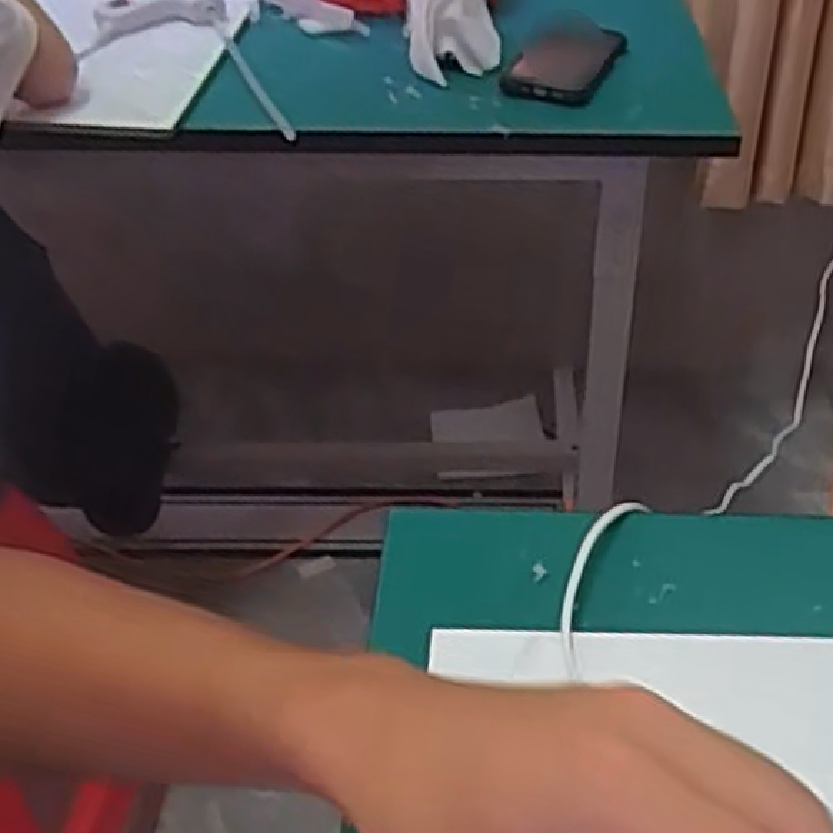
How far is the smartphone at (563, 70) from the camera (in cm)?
98.7
